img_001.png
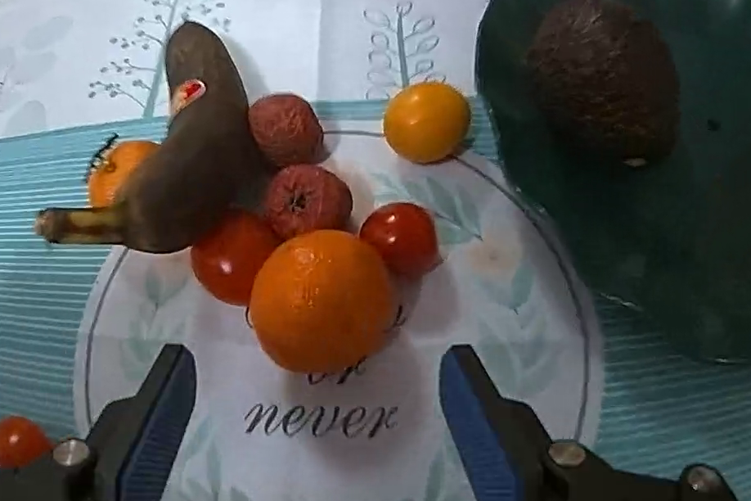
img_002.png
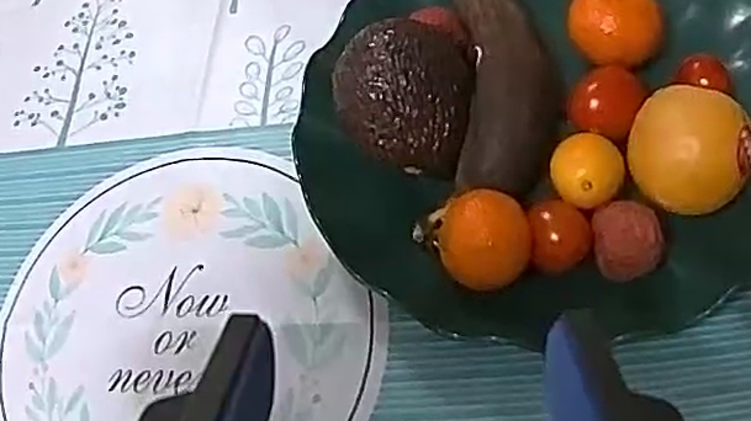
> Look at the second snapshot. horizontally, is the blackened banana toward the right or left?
right
